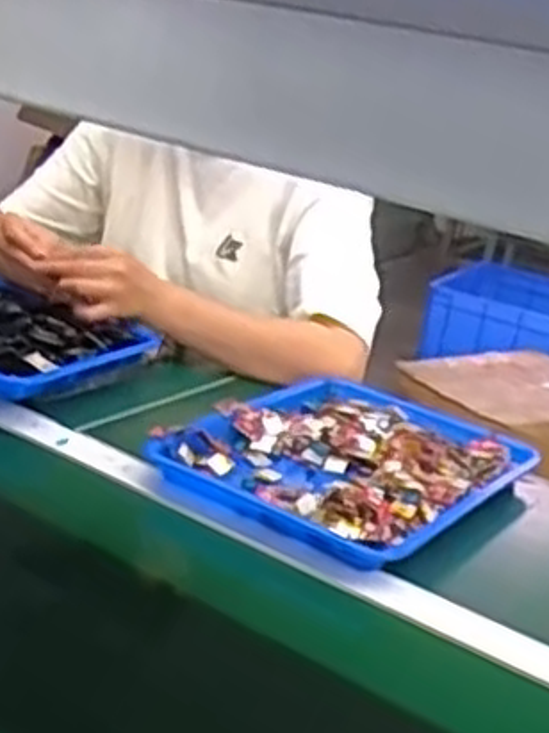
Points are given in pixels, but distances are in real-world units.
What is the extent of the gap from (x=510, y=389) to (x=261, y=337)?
1.392 m

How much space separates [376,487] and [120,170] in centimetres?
62.5

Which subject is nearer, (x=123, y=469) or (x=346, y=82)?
(x=346, y=82)

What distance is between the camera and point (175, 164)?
1303 millimetres

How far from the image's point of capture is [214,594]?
1.321 m

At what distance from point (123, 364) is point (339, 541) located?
350 millimetres

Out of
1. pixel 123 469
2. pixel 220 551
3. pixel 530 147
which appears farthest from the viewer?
pixel 220 551

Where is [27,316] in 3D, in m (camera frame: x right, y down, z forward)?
(-0.245, -0.049, 1.077)

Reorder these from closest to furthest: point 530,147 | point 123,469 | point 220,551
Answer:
1. point 530,147
2. point 123,469
3. point 220,551

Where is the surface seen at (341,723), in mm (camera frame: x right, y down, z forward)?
(80, 420, 1255)

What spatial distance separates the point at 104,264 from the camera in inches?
43.60

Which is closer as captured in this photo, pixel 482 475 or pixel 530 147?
pixel 530 147

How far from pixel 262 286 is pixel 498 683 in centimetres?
50.5

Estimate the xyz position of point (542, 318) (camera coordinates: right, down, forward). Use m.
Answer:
(0.657, -0.108, 2.834)

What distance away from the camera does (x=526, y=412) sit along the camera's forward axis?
2350 mm

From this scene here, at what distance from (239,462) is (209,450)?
2.8 cm

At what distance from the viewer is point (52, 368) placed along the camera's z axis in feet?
3.249

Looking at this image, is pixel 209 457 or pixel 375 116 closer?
pixel 375 116

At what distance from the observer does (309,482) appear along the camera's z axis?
0.934 m

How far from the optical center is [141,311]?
1107 mm

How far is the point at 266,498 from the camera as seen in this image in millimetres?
868

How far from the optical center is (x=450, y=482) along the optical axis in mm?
915

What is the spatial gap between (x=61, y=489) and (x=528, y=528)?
59.5 cm
